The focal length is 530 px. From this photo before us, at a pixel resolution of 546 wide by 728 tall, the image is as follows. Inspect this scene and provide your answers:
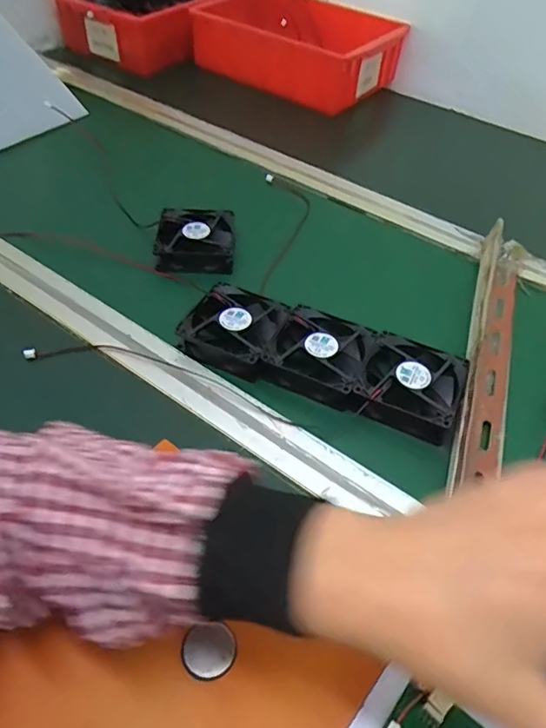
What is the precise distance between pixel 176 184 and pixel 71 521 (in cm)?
96.9

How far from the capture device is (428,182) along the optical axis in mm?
883

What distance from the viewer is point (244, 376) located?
1.492ft

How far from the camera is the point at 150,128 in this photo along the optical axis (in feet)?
3.027

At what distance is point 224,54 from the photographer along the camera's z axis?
83.4 centimetres

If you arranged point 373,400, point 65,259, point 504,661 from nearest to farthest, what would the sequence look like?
point 504,661, point 373,400, point 65,259

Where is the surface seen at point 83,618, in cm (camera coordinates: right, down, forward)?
(-8.4, 11.3, 23.7)

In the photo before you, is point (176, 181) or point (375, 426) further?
point (176, 181)

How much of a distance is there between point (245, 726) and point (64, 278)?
43.0 centimetres

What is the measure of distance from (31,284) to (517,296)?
0.487 meters

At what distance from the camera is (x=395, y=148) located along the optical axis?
0.860 meters

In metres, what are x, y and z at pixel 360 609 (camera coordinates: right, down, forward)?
(0.034, 0.095, 0.207)

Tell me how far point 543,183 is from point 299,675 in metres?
0.839

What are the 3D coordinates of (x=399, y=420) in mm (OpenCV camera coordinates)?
(103, 46, 434)

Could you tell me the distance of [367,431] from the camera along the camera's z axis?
45.5 centimetres

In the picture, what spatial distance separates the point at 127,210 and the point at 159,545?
3.163ft

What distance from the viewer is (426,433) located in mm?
435

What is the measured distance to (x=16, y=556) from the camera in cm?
23.7

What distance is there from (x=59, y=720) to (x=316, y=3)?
997 millimetres

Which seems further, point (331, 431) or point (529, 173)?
point (529, 173)

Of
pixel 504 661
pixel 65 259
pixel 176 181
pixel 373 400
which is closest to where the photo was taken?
pixel 504 661

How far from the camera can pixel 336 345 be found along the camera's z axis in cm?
45.4
